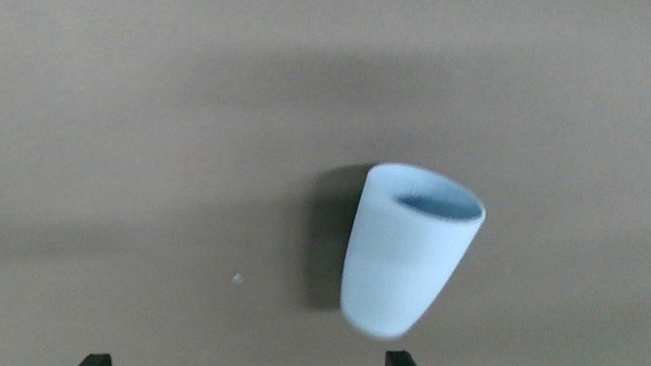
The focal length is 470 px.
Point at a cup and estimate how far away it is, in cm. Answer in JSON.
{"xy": [419, 219], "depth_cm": 28.3}
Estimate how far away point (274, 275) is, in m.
0.359
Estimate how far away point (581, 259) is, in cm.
39.8
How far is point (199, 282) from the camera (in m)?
0.351
